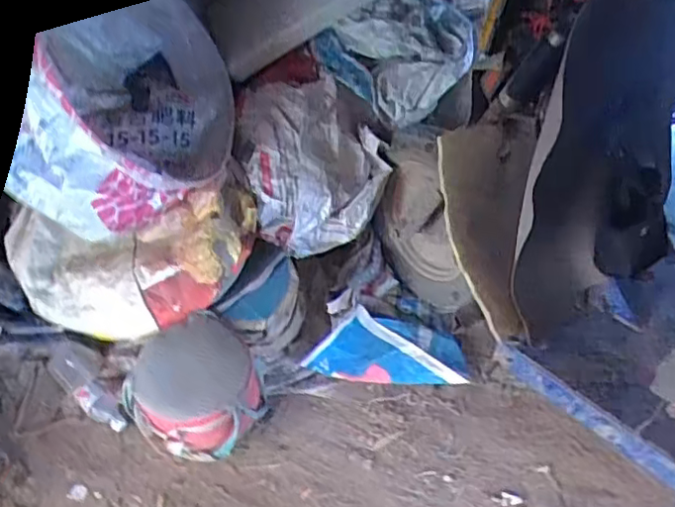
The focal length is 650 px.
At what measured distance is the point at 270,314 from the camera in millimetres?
1447

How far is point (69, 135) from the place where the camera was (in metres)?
1.236

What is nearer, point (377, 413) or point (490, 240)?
point (490, 240)

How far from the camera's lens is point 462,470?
143.0cm

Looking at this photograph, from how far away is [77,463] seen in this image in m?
1.393

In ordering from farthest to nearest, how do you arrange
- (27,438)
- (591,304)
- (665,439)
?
(27,438)
(591,304)
(665,439)

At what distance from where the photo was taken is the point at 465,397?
5.097ft

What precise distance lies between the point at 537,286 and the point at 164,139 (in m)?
0.909

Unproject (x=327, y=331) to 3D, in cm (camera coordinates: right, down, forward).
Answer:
(-2.5, 18.6, 154.7)

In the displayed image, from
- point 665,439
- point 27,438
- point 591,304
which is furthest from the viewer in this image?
point 27,438

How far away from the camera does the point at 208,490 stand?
136.5 centimetres

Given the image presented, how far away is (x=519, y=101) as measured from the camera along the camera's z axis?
1138 millimetres

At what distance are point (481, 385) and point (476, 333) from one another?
0.417 ft

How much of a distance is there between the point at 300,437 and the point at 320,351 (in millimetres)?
204

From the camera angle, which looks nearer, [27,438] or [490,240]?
[490,240]

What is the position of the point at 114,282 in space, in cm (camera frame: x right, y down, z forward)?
(-48.2, 6.3, 139.6)

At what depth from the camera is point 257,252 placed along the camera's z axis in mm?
1474

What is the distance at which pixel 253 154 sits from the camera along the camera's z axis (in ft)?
5.157

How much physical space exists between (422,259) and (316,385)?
430 mm

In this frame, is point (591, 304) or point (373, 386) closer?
point (591, 304)

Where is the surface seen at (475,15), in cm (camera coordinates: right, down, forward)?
(33.3, -57.5, 156.0)

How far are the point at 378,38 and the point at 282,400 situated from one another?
880 mm

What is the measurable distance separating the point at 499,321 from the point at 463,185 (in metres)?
0.291
